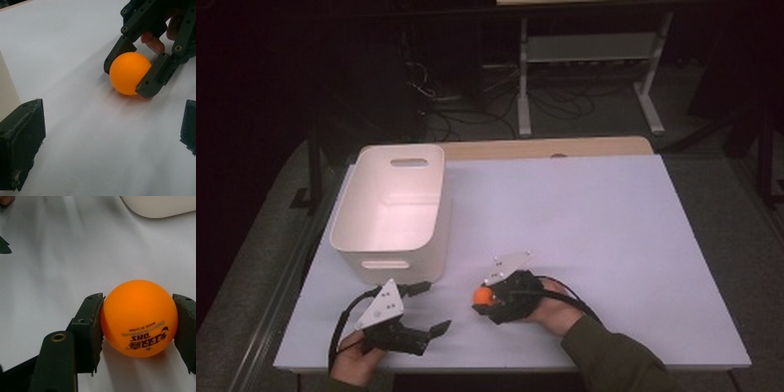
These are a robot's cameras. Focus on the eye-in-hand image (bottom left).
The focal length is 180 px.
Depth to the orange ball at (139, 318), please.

The camera is 6.5 centimeters from the orange ball at (139, 318).

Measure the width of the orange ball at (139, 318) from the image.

The orange ball at (139, 318): about 3.2 centimeters.

